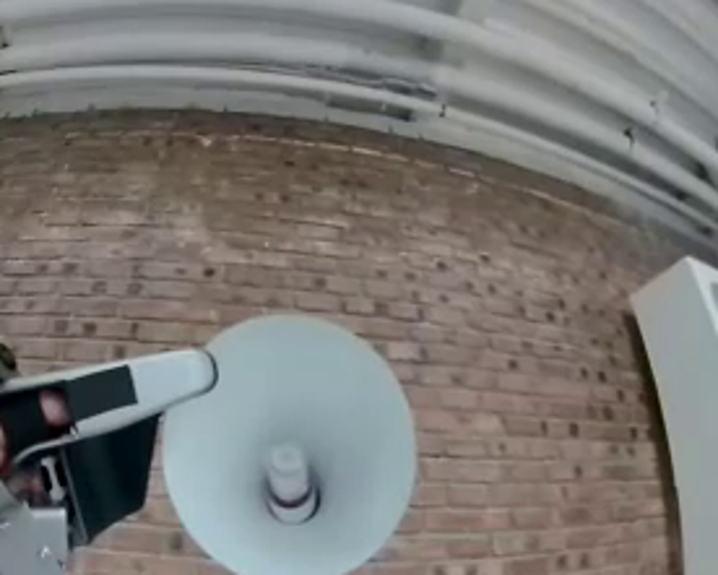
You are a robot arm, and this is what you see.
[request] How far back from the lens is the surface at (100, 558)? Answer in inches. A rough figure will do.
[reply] About 21 in.
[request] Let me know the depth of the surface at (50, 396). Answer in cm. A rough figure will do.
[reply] 13 cm or so.
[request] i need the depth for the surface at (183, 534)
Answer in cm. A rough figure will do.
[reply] It's 61 cm away.
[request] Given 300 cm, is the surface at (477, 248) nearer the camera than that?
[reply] Yes.
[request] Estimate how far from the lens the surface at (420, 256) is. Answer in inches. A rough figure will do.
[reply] Roughly 47 in.
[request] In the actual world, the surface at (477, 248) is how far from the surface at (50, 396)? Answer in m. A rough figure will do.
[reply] Around 1.29 m.
